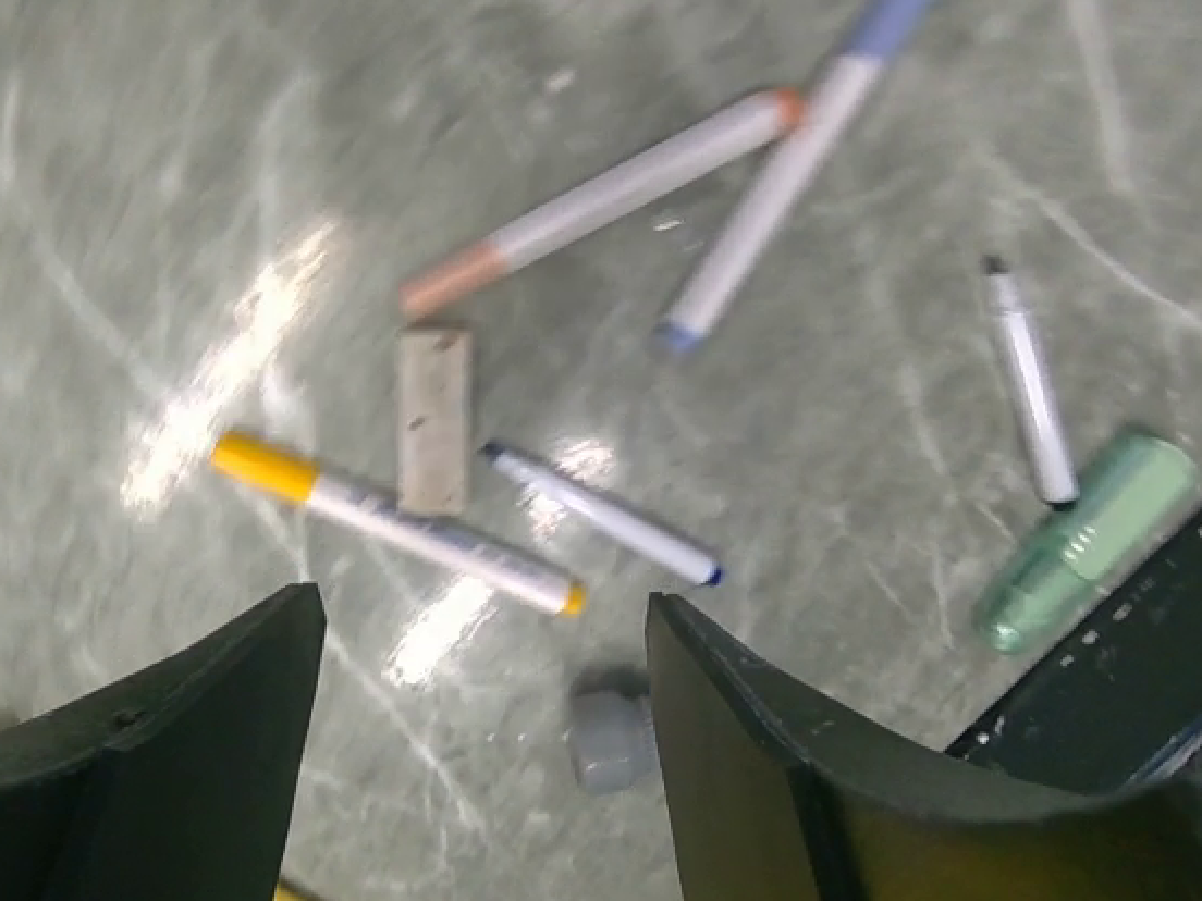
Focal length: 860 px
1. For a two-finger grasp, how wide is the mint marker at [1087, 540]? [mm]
27 mm
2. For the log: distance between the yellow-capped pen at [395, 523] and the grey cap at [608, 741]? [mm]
96 mm
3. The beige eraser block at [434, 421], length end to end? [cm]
5.7 cm
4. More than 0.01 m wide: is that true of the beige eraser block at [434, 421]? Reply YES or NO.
YES
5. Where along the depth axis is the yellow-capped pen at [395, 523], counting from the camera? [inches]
10.3 in
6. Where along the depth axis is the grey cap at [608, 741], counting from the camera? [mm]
268 mm
